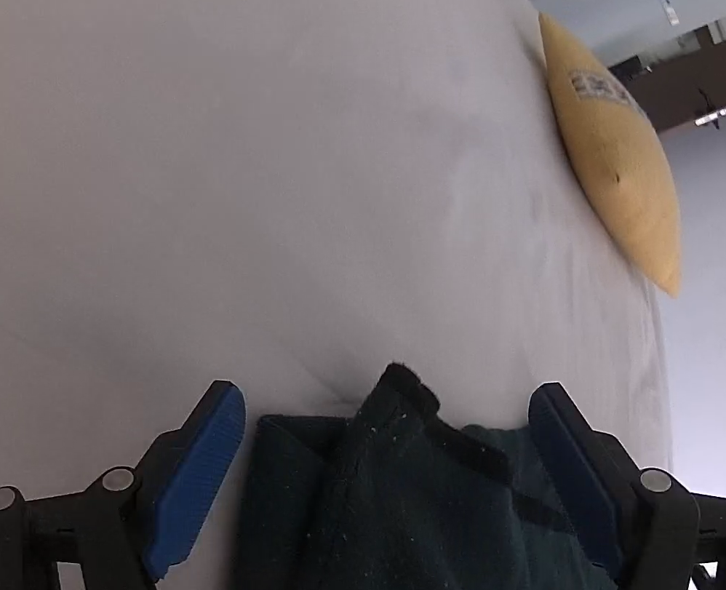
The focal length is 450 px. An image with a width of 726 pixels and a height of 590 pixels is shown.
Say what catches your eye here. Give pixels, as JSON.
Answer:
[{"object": "white bed sheet", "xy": [109, 128]}, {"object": "dark green garment", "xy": [415, 543]}, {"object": "yellow cushion", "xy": [618, 150]}]

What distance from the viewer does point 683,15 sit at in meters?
2.667

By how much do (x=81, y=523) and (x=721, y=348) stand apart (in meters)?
2.062

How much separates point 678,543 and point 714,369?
196.0cm

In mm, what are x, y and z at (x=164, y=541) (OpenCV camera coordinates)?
(-37, 46, 69)

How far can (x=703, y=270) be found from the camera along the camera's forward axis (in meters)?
1.627

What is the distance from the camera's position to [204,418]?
10.0 centimetres

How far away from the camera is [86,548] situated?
5.9cm

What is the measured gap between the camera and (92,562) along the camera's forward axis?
0.187 ft

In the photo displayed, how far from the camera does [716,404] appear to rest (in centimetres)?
134.7

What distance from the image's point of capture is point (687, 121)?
1.789 meters

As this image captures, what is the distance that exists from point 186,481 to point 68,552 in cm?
3.1

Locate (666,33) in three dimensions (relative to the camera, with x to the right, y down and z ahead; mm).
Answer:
(2759, -2379, 2885)

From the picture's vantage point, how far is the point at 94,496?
0.072 m
